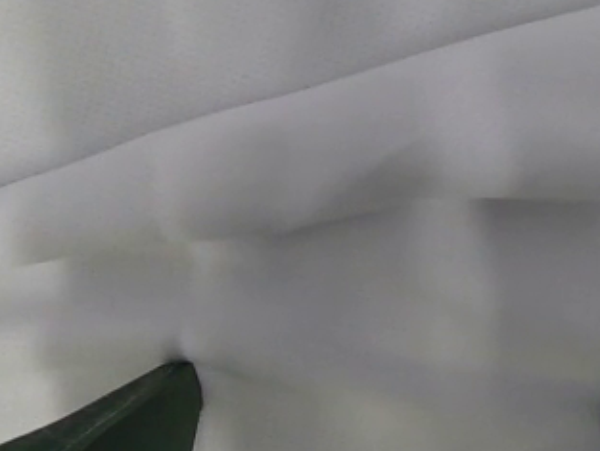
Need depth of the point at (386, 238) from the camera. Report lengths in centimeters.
14.3 cm
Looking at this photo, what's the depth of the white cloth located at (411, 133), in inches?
5.4 in
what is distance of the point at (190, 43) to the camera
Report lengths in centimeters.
14.2 cm
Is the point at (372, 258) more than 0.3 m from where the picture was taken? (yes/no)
no
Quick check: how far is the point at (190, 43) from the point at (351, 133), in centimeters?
3.3 cm
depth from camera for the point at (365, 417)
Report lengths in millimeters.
149 mm
